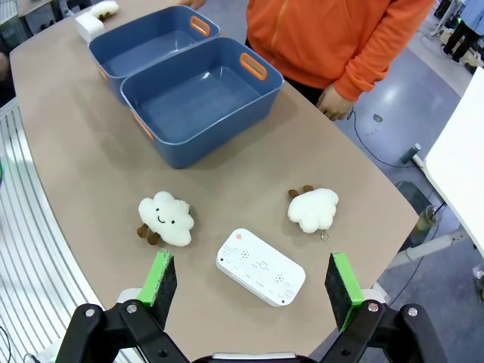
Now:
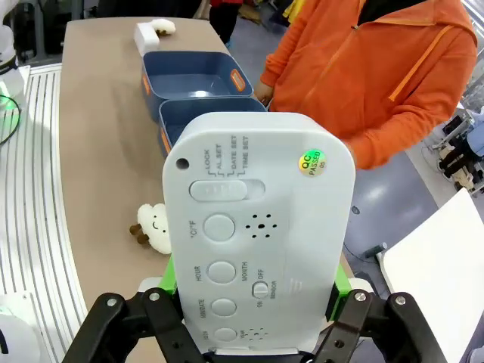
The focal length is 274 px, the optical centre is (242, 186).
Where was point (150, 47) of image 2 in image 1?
[95, 34]
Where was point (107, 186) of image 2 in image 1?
[98, 195]
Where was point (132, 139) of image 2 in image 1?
[109, 134]
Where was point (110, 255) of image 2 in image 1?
[127, 268]
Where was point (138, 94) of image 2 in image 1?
[100, 85]
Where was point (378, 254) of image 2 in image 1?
[415, 157]
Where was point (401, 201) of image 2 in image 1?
[419, 96]
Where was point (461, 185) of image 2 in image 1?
[472, 65]
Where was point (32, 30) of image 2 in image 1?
out of view
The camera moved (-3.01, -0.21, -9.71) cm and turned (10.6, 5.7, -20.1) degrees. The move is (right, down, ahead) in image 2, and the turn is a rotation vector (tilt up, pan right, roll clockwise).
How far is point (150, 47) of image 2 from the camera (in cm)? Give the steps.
In image 1: (95, 34)
Lens distortion: too large to triangulate
Depth by eye ~ 73.6 cm
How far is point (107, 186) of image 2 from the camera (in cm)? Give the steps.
In image 1: (98, 195)
Lens distortion: too large to triangulate
Depth by eye ~ 52.6 cm
